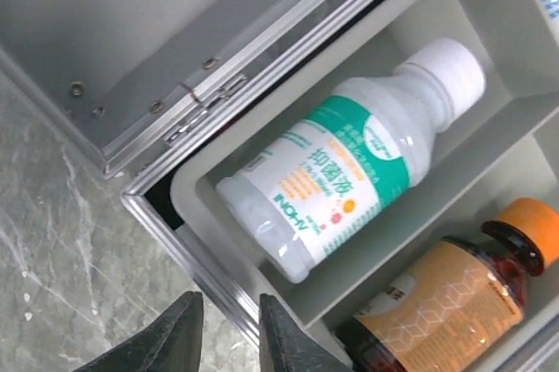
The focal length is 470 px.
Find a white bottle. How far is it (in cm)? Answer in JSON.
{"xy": [359, 151], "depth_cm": 15.3}
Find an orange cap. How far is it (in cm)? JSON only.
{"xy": [528, 214], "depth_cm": 18.9}
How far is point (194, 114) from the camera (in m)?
0.141
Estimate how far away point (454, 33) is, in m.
0.196
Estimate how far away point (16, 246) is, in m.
0.249
